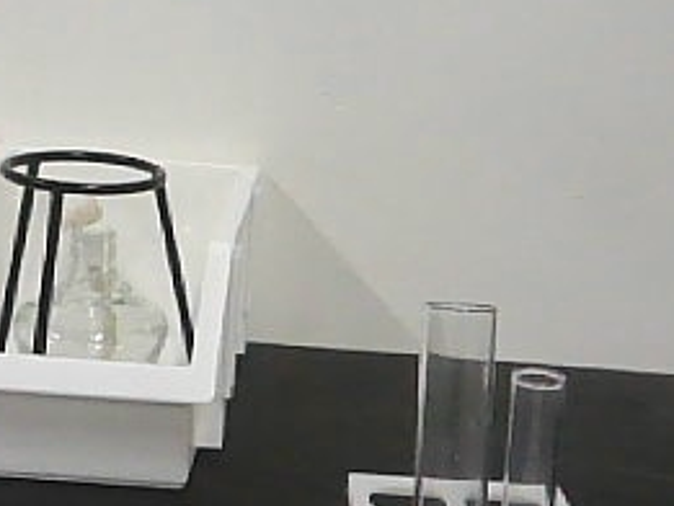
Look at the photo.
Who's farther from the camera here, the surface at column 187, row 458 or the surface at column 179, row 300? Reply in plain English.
The surface at column 179, row 300 is further away.
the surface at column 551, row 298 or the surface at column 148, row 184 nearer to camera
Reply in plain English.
The surface at column 148, row 184 sits closer.
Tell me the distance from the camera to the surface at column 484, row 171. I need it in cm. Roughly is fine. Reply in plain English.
77 centimetres from the camera.
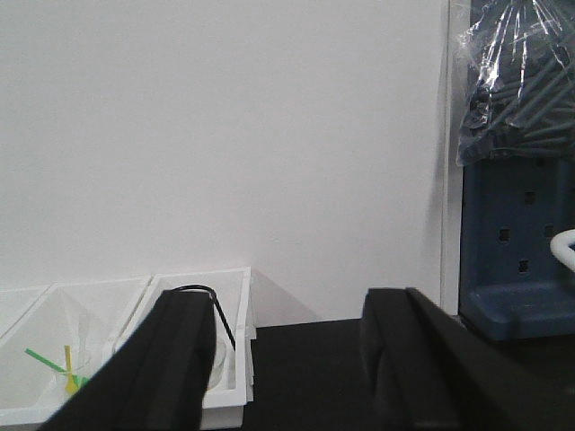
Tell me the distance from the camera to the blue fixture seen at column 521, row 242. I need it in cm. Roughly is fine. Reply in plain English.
70 centimetres from the camera.
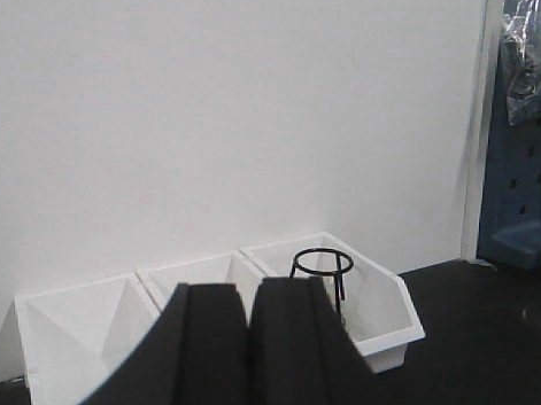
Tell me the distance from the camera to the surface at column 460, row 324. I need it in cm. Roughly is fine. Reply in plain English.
88 centimetres from the camera.
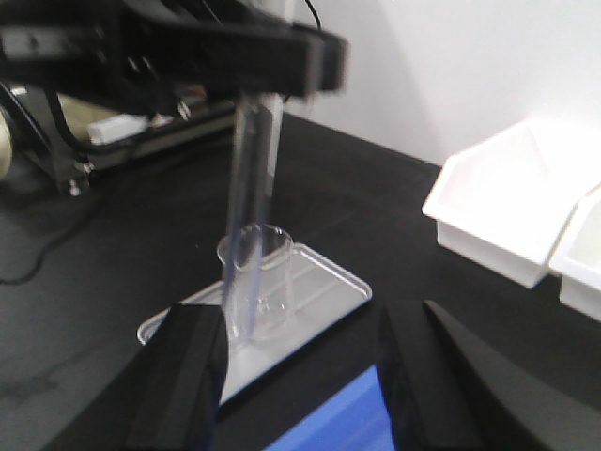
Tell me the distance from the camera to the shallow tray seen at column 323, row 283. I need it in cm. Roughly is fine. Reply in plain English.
59 centimetres from the camera.
